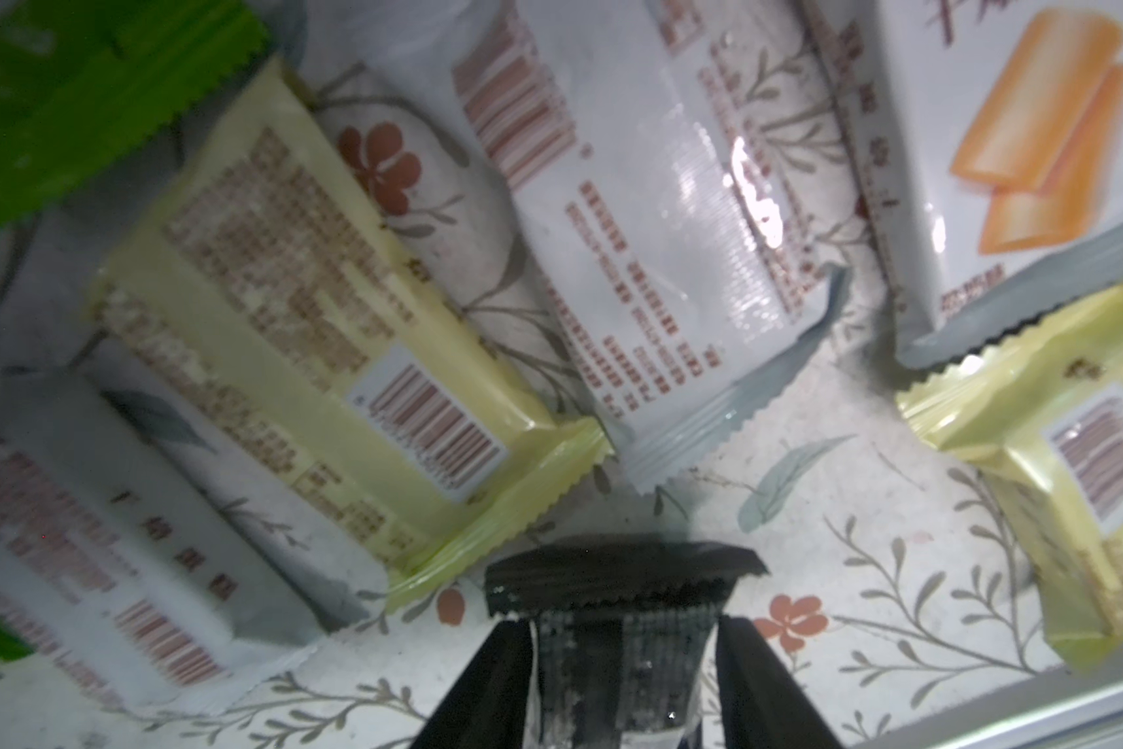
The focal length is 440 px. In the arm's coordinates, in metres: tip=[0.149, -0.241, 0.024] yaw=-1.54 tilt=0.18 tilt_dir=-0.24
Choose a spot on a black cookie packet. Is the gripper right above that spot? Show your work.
Black cookie packet: pixel (622, 679)
Where the gripper would land: (617, 641)
Offset right in the image ≈ 0.000 m
Offset up in the image ≈ -0.001 m
Image right, in the arm's axes = (cos(yaw), sin(yaw)) = (cos(-1.54), sin(-1.54)) = (0.031, -1.000)
Image up, in the arm's axes = (-sin(yaw), cos(yaw)) = (1.000, 0.031)
Move = offset right × image right + offset up × image up = 0.000 × (0.031, -1.000) + (-0.001) × (1.000, 0.031) = (-0.001, 0.000) m
New position = tip + move = (0.149, -0.241) + (-0.001, 0.000) = (0.148, -0.241) m
Length of the move = √((-0.001)² + 0.000²) = 0.001 m
Lined up (within 0.02 m)? 0.001 < 0.02, so yes
